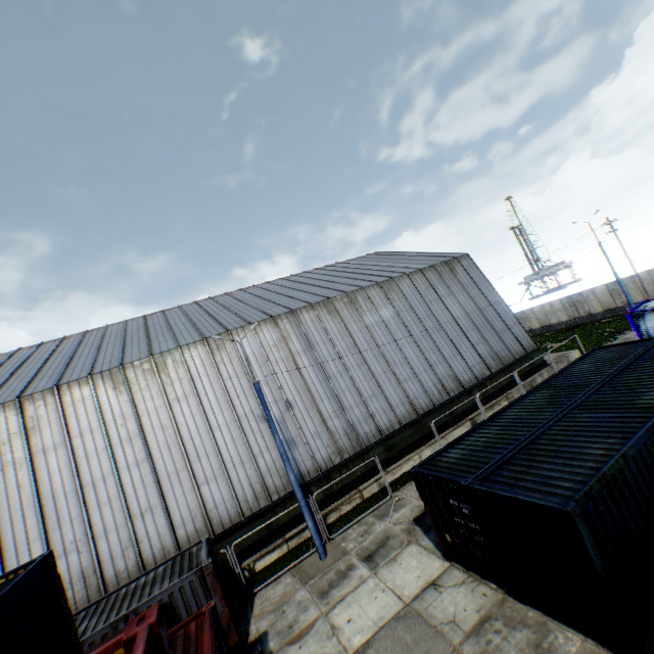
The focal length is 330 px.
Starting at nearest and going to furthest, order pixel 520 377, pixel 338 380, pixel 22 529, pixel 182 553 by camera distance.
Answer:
pixel 182 553
pixel 22 529
pixel 338 380
pixel 520 377

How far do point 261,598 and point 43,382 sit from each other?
14970 mm

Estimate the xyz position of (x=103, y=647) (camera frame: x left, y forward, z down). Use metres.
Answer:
(1.75, 2.57, 2.51)

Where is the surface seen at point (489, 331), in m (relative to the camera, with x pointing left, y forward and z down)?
(-12.73, 25.53, 0.36)

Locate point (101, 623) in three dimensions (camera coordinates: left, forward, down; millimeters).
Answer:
(6589, 9562, 8681)

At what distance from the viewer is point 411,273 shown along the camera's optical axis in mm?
26109

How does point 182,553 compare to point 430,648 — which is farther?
point 182,553

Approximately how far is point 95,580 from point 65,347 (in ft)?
51.6

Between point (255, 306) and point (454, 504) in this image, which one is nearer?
point (454, 504)

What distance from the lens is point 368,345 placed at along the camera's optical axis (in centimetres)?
2198

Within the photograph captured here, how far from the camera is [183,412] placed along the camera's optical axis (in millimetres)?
17109

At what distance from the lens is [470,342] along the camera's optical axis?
24422mm

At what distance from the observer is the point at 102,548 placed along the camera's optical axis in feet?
45.6

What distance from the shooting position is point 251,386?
61.1 feet

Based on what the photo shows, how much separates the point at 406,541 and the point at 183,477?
1055cm

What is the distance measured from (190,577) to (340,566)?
216 inches

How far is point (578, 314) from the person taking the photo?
3850cm

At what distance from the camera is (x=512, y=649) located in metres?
7.22

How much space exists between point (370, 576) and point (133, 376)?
47.4 feet

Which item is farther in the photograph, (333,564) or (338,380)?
(338,380)

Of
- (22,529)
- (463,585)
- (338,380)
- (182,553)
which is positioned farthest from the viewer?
(338,380)

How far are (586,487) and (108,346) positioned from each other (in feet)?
79.7

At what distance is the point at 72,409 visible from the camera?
52.1ft
